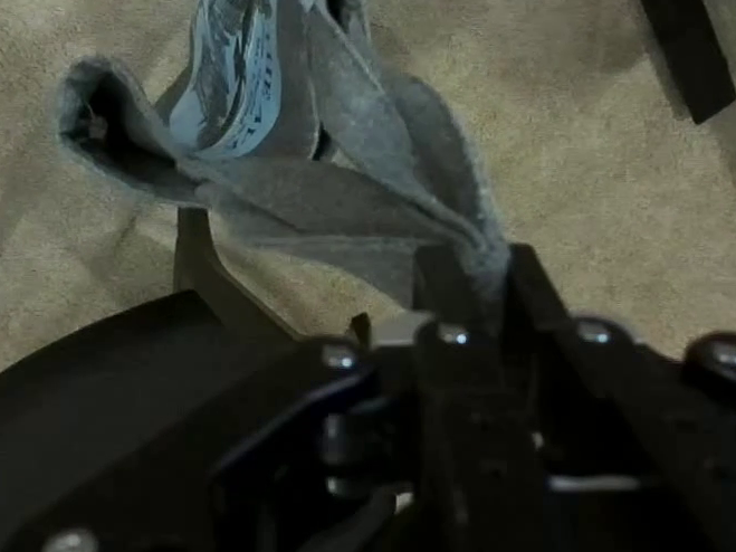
How long would a straight line from pixel (x=24, y=57) to pixel (x=113, y=270) be? I need it in inches. 12.7 inches
How far is pixel (x=539, y=222) from where the picture was taken? I need it in inches. 53.4 inches
camera to pixel (x=133, y=284) distance pls
I need it in inches. 47.1 inches
For this image, determine the depth of pixel (x=188, y=266). I need it in inches. 28.4 inches
Pixel (x=24, y=57) and pixel (x=720, y=247): which is further from the camera? pixel (x=720, y=247)
